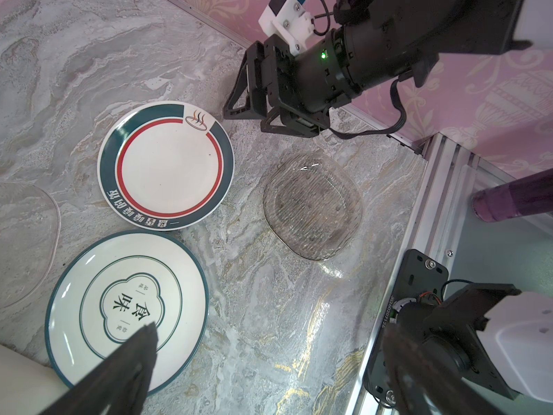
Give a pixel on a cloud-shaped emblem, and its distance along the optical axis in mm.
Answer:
[127, 309], 288 mm

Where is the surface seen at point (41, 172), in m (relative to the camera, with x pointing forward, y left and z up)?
(0.307, 0.322, 0.045)

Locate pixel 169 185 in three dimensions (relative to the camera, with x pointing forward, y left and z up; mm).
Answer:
(331, 154, 30)

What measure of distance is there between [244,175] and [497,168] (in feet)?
1.536

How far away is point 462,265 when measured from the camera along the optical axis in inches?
15.18

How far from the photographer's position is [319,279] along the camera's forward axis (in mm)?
342

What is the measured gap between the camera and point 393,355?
8.8 centimetres

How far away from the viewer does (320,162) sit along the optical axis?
382 mm

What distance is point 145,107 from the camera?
13.12 inches

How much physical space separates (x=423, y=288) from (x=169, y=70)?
0.511 m

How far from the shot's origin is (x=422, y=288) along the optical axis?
1.169 ft

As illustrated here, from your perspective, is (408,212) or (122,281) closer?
(122,281)

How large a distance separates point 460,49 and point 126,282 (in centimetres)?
37.8

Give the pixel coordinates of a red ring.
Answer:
(167,167)

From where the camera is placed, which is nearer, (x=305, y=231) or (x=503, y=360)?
(x=503, y=360)

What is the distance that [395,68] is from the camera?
18.7 cm

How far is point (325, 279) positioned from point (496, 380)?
0.606 feet

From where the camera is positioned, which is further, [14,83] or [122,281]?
[14,83]

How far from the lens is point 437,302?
35.1cm
